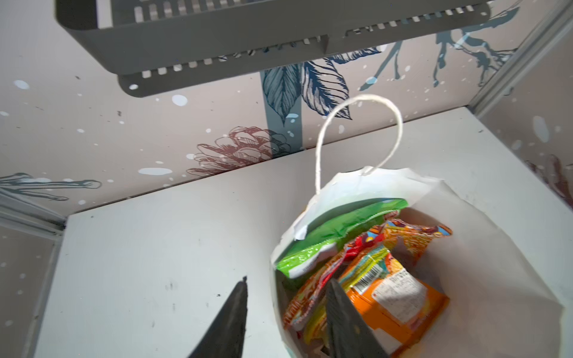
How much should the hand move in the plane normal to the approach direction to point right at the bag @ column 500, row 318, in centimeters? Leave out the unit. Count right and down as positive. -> (20.3, 11.1)
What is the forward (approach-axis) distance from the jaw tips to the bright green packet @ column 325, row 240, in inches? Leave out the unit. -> 4.2
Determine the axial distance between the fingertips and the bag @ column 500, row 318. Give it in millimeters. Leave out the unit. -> 49
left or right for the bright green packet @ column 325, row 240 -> right
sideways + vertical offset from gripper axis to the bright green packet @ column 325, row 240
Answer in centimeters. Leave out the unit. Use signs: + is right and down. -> (4.5, 7.5)
